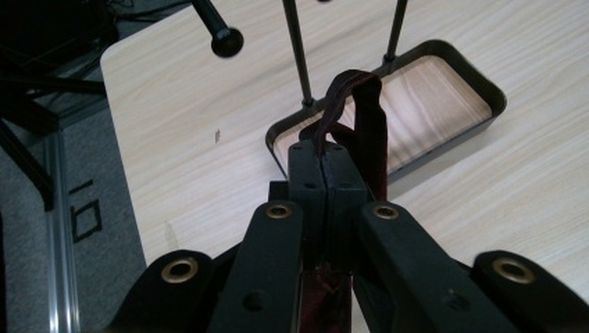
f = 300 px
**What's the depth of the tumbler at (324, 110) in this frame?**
I'd need a view that shows the tumbler, and this one doesn't.

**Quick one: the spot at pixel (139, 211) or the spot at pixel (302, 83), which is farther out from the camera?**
the spot at pixel (139, 211)

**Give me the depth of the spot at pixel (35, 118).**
114.6 centimetres

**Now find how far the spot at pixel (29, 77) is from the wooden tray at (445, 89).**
136.1 centimetres

